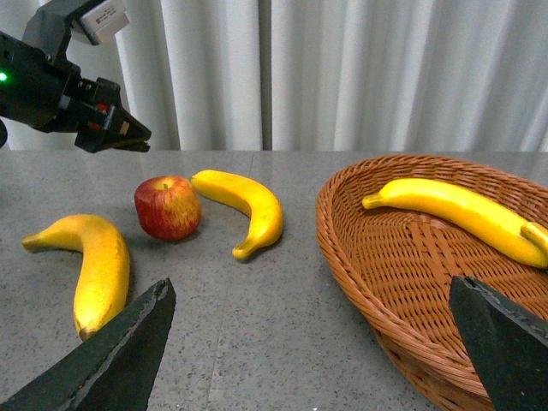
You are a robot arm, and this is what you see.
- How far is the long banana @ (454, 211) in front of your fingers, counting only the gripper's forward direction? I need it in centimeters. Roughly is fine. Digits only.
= 25
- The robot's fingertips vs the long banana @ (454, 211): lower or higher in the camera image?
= lower
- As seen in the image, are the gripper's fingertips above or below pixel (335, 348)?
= above
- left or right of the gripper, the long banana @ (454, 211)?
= right
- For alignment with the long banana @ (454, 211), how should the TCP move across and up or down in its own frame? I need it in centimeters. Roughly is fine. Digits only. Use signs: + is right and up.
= (19, -12)
